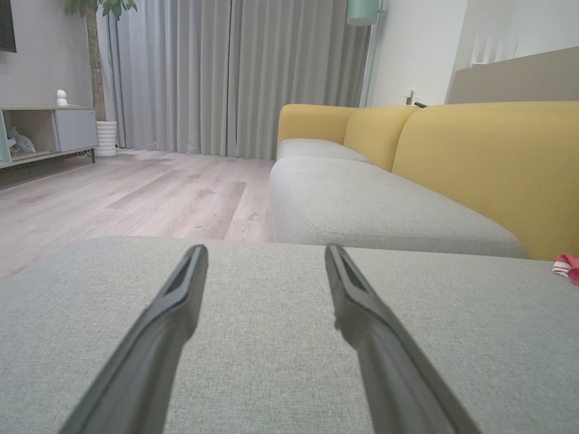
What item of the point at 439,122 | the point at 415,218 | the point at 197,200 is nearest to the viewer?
the point at 415,218

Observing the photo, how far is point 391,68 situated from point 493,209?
7.171ft

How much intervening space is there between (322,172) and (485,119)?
55.5 centimetres

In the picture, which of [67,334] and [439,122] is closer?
[67,334]

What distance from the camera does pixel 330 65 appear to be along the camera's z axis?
343.0 centimetres

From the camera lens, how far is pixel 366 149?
213.0 centimetres

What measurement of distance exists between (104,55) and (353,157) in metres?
3.21

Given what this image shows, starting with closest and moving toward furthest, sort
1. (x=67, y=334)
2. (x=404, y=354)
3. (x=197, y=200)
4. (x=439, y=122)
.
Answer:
(x=404, y=354), (x=67, y=334), (x=439, y=122), (x=197, y=200)

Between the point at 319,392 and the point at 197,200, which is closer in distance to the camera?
the point at 319,392

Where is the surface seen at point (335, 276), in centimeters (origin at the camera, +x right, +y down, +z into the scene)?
(1.4, 1.9, 9.3)

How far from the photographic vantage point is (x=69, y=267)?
0.35 m

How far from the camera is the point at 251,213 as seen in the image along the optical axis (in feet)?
5.60

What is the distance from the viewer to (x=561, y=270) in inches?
18.18

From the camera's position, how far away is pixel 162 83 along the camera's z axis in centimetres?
338.2

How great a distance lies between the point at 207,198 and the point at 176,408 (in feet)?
5.86

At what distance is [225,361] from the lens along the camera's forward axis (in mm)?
226

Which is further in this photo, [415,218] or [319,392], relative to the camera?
[415,218]

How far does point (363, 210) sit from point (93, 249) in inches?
22.82

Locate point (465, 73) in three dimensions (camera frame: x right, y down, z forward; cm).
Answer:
(93.1, -76.2, 163.8)

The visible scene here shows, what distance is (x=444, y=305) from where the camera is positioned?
32.9cm

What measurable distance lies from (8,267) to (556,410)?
1.38m

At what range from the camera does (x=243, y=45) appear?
3318mm

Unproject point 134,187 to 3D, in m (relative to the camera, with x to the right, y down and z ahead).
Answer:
(-1.077, -0.205, 1.964)
